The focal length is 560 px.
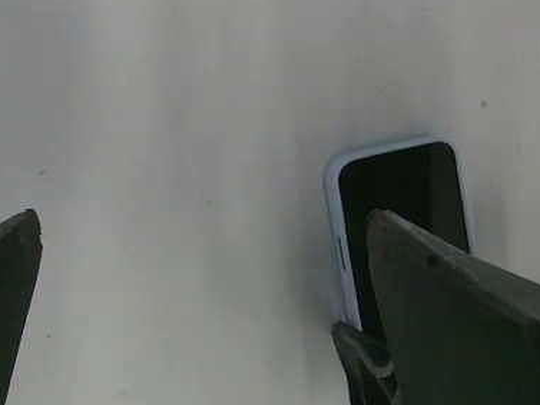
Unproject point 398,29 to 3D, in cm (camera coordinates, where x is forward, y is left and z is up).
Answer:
(32.4, -7.4, 10.0)

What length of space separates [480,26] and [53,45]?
248 millimetres

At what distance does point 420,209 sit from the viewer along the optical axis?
0.342m

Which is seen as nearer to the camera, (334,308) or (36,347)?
(36,347)

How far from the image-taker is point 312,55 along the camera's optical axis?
30.9 centimetres

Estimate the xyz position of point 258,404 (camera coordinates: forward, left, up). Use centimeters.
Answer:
(32.9, 0.7, -11.5)

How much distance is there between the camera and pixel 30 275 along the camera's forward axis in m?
0.138

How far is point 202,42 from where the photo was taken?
0.941 ft

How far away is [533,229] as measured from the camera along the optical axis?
375mm

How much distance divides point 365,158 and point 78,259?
16.8 centimetres

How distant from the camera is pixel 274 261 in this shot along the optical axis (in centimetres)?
31.9

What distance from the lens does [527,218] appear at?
0.372m

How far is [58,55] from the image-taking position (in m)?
0.264

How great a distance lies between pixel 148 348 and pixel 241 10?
0.188m

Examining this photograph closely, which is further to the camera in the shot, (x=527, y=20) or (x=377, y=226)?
(x=527, y=20)

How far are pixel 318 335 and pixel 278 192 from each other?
0.289ft

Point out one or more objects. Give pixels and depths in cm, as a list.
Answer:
- phone (407, 179): 33.7 cm

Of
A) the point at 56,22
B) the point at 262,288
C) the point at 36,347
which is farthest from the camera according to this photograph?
the point at 262,288
